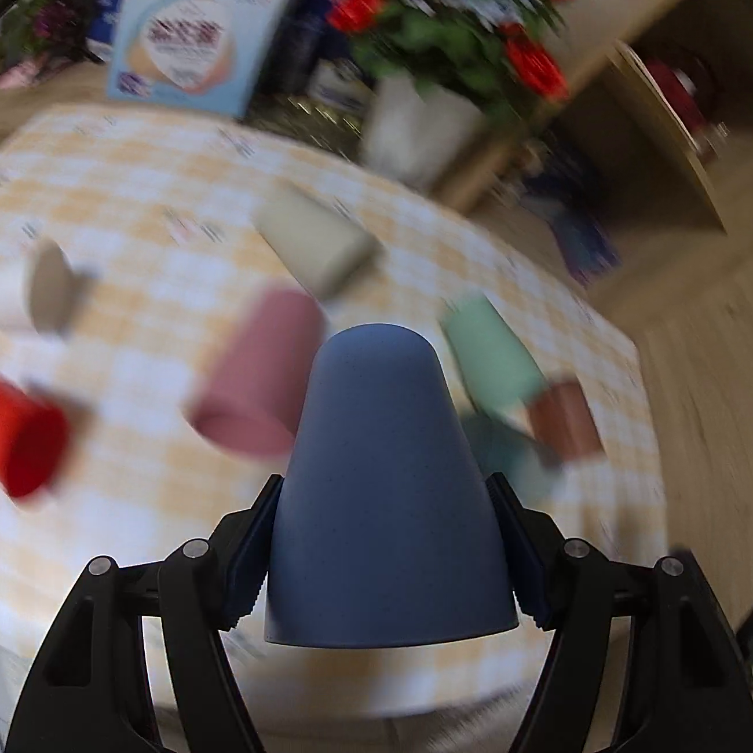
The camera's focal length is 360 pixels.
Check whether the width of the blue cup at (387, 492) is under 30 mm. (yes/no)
no
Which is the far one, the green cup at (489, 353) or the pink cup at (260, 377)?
The farther one is the green cup.
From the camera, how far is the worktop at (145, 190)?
Close to 26.2 cm.
